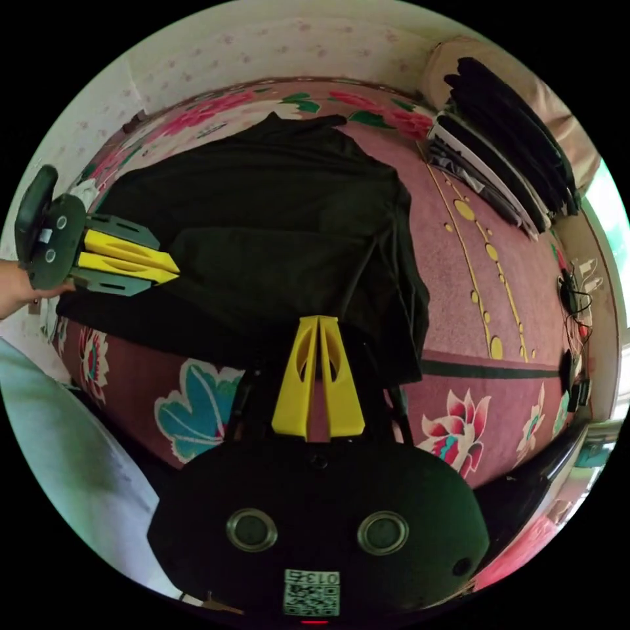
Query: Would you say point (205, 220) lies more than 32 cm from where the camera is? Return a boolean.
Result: false
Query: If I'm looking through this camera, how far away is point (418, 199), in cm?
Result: approximately 21.3 cm
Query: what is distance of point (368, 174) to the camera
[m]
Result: approximately 0.207 m
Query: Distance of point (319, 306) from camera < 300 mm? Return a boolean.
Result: true
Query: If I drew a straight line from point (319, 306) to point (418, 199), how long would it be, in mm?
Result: approximately 226 mm
